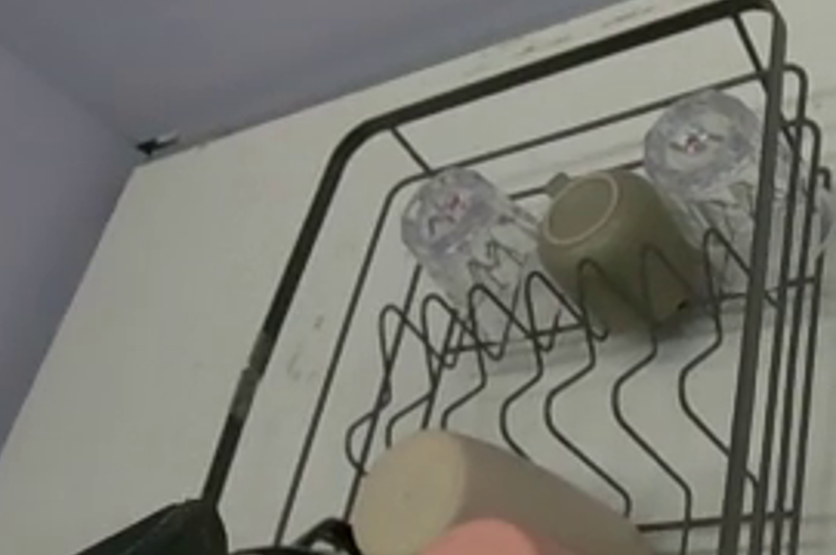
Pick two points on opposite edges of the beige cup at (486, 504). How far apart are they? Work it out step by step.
Physical size ≈ 10.1 cm
Edge pixels: (356, 500), (612, 509)
Apparent size = √((612 - 356)² + (509 - 500)²) = 256 px
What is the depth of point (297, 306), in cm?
76.5
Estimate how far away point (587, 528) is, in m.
0.45
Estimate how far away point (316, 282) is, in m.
0.77
